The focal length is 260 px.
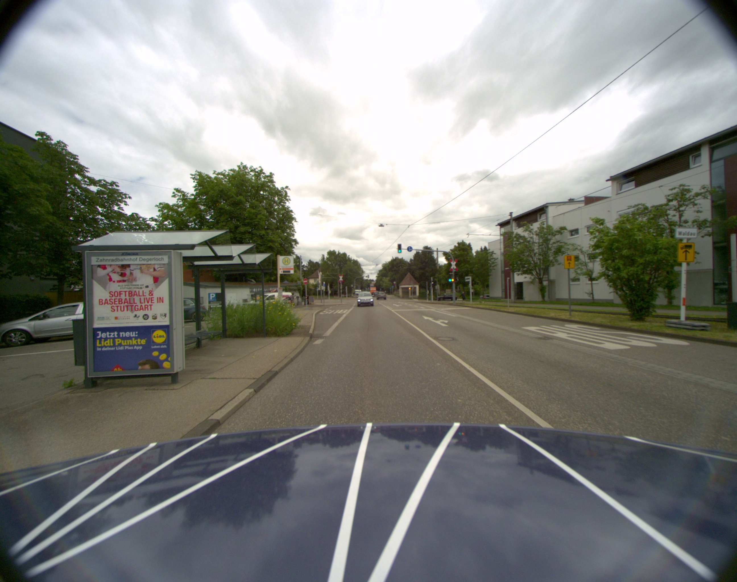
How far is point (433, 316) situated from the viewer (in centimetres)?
1688

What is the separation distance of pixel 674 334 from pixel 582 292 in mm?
22008

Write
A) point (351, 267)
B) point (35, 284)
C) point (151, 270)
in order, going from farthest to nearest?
point (351, 267) > point (35, 284) > point (151, 270)

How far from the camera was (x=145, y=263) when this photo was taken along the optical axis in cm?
410

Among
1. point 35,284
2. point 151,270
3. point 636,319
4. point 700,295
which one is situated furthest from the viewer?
point 700,295

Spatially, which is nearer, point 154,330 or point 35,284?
point 154,330

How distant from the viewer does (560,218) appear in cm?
2810

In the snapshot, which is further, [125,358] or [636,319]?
[636,319]

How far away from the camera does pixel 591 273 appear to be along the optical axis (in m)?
21.4

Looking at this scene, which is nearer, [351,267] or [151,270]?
[151,270]

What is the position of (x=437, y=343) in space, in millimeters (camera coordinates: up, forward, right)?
(-1587, 8239, 2157)

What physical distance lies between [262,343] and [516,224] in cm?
3589

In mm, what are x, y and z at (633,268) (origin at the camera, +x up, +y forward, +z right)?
(896, 9367, 9535)

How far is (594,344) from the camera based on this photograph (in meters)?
7.78

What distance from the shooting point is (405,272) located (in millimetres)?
64755

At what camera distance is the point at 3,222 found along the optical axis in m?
10.4

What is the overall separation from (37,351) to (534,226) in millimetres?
39223

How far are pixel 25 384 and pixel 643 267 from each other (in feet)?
59.1

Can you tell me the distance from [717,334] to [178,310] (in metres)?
14.2

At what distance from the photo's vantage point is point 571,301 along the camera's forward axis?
2690 cm

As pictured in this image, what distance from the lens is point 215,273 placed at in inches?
281

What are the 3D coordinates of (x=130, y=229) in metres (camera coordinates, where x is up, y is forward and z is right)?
(3.73, 15.04, -13.93)

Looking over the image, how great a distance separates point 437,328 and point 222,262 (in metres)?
8.96
